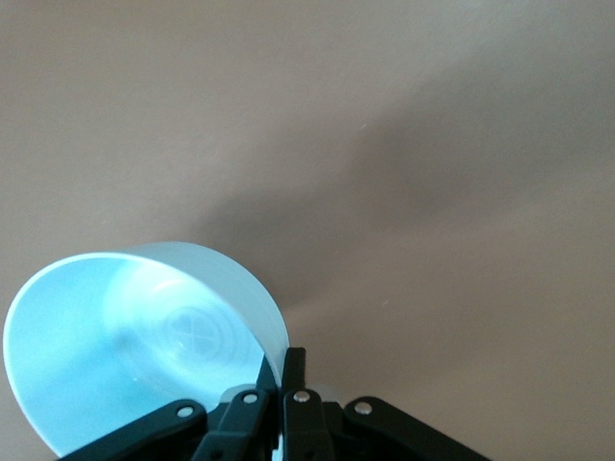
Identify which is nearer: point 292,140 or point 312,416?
point 312,416

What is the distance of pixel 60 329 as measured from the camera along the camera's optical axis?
167mm

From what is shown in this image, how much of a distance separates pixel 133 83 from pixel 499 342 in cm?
36.2

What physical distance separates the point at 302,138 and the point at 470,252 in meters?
0.159

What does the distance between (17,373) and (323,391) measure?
0.859 ft

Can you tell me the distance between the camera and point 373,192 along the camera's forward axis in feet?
0.943

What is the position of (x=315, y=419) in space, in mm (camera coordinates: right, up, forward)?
(2, -52, 103)

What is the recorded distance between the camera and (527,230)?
28.4cm

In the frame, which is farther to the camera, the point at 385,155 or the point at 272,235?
the point at 272,235

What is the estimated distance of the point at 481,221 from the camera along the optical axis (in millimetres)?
285

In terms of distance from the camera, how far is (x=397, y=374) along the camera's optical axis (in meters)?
0.331

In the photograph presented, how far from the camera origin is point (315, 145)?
11.14 inches

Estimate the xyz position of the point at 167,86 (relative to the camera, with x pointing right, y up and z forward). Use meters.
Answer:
(-0.109, 0.111, 0.283)

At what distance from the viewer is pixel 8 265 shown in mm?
341

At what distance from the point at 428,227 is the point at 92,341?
0.770 ft

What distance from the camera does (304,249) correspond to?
1.009 feet

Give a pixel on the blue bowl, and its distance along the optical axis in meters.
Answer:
[144, 346], 0.198 meters

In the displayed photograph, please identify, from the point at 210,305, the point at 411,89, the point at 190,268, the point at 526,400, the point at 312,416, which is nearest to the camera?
the point at 312,416
